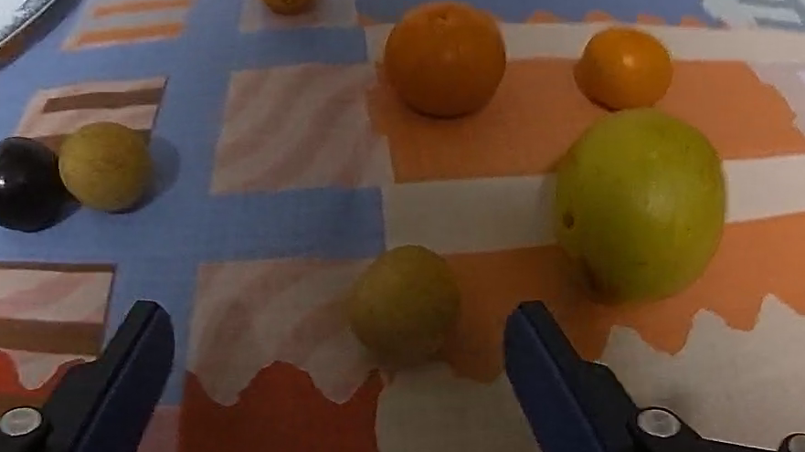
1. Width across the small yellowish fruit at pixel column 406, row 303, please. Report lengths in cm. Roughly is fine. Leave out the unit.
3
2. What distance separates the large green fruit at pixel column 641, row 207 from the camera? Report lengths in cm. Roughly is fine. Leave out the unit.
11
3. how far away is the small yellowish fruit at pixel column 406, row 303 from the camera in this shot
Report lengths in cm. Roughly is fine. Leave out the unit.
12
